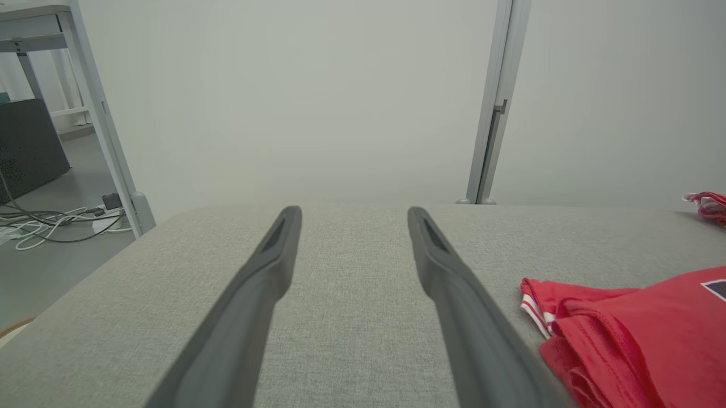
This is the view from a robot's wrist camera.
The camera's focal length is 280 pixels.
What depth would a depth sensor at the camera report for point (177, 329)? approximately 24.9 cm
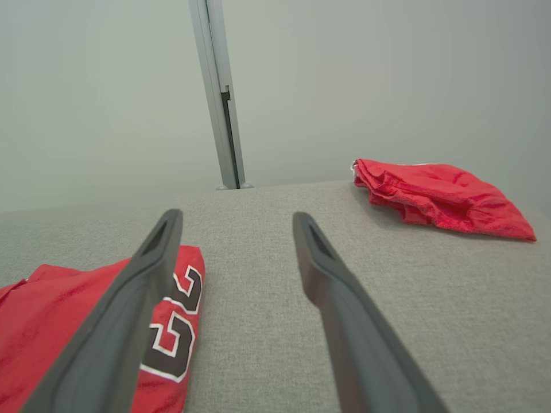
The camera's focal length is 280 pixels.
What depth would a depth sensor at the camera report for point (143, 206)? approximately 45.0 cm
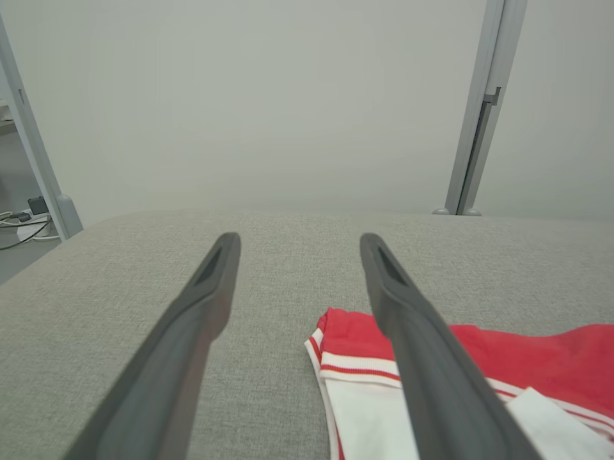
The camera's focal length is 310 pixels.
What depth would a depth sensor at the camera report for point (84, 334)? approximately 25.6 cm
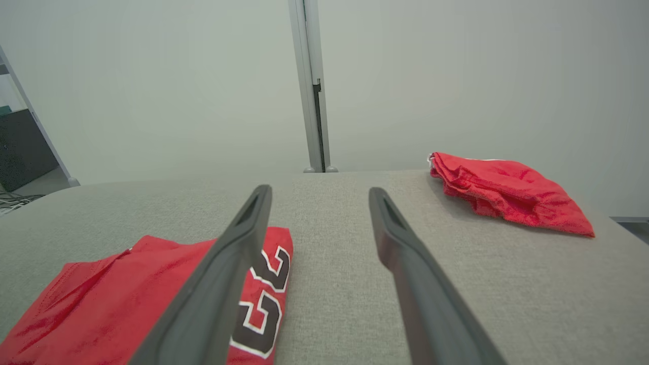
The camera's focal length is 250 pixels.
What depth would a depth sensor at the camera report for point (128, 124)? approximately 82.3 cm
